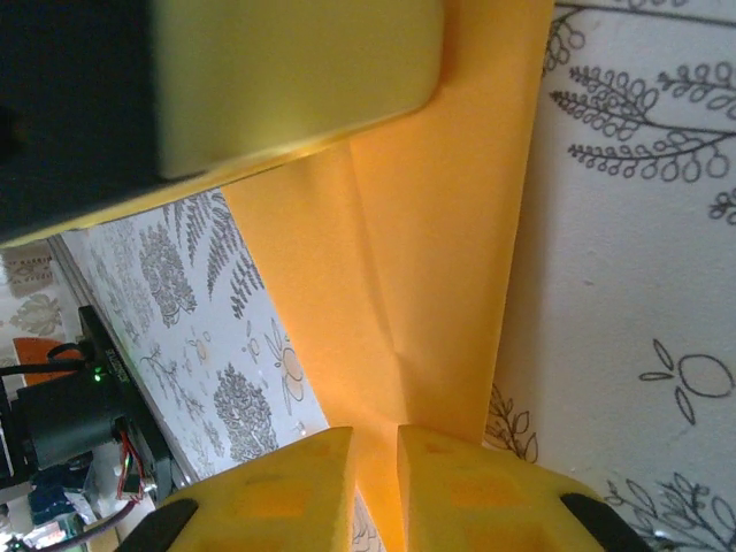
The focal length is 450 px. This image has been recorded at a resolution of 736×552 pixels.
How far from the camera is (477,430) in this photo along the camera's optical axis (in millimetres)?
82

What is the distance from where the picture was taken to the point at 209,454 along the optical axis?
9.04 inches

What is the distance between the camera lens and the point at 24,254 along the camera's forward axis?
572 mm

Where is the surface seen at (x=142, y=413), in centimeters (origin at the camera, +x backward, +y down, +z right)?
(-32.0, 9.9, -16.5)

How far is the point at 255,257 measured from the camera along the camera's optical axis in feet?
0.39

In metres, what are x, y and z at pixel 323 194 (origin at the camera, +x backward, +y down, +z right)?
(-0.094, -0.017, -0.010)

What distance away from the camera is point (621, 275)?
0.198ft

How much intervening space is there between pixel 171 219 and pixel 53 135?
16.2 centimetres

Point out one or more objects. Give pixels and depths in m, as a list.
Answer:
- paper (437, 289): 0.079 m

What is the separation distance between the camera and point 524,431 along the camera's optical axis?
78 mm

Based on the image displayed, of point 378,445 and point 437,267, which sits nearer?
point 437,267

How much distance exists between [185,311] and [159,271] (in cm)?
3.3

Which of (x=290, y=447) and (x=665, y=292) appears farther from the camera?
(x=290, y=447)

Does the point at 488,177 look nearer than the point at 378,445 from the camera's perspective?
Yes

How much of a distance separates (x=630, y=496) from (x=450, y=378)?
32 millimetres

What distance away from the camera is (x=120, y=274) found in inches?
11.47

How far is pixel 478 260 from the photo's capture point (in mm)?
73
